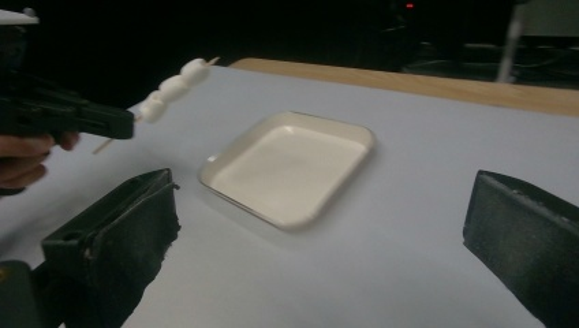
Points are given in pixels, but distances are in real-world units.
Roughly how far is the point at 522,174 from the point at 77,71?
3.757ft

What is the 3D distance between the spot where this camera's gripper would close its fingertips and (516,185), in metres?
0.062

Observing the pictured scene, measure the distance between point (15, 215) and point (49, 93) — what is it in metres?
0.204

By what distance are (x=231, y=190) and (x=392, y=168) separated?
0.539 ft

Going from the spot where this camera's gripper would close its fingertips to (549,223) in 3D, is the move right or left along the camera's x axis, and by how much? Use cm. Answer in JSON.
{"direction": "right", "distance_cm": 5.0}

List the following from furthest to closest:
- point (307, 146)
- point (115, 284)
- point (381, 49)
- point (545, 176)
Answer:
point (381, 49) → point (307, 146) → point (545, 176) → point (115, 284)

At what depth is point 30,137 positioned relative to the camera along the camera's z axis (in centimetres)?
23.3

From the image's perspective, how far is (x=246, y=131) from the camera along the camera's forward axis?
1.193 ft

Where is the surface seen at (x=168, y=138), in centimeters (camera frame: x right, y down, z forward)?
(-17.6, -3.9, 43.5)

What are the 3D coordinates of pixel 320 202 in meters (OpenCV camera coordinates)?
(0.027, 0.032, 0.250)

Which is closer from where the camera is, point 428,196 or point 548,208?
point 548,208

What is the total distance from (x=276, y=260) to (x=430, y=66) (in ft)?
6.425

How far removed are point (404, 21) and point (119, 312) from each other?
208.6 centimetres

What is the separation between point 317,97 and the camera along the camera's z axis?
0.435m

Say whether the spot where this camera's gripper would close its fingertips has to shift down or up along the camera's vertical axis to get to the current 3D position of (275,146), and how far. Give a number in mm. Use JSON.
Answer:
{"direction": "up", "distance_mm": 30}

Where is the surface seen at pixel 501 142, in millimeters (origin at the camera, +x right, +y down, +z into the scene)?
(206, -21, 284)

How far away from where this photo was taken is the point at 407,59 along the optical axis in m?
1.947

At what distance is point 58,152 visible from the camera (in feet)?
1.565

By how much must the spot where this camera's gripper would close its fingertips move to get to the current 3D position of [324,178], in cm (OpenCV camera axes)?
(2.7, 0.5, 18.3)

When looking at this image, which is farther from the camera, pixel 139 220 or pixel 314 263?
pixel 314 263

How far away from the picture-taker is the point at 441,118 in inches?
13.16

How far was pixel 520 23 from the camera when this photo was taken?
1331 mm

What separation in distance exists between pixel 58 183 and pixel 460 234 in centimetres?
47.7

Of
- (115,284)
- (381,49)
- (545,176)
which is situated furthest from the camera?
(381,49)

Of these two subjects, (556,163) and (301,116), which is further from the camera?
(301,116)

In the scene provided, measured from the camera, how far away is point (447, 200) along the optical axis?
246 millimetres

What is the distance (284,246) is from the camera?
0.245 metres
